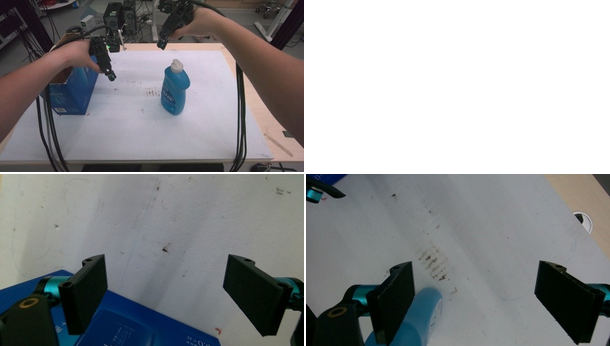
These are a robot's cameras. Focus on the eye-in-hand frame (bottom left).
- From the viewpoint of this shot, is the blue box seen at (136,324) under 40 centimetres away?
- yep
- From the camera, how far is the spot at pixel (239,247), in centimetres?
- It's about 19.1 centimetres away.
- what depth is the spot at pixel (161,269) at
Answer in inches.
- Estimated at 8.2 inches.
